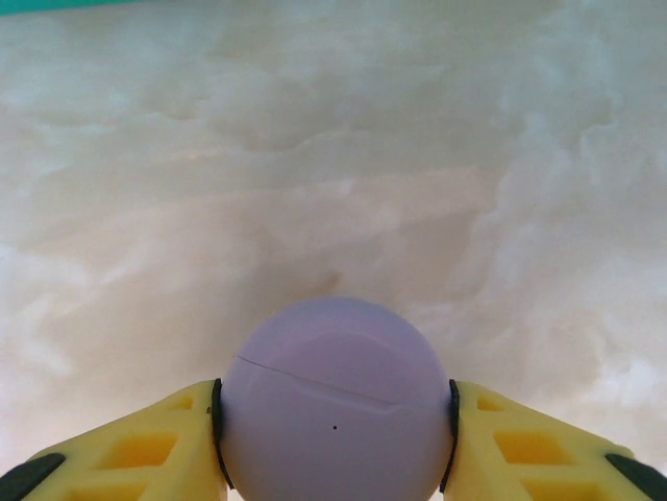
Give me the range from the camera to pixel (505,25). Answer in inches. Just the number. 5.4
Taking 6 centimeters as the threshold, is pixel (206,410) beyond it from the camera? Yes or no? yes
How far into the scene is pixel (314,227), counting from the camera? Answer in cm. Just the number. 12.9
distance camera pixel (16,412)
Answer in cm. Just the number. 12.2
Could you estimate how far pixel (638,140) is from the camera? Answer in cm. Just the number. 13.2
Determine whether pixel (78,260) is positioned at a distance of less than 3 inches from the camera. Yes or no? no
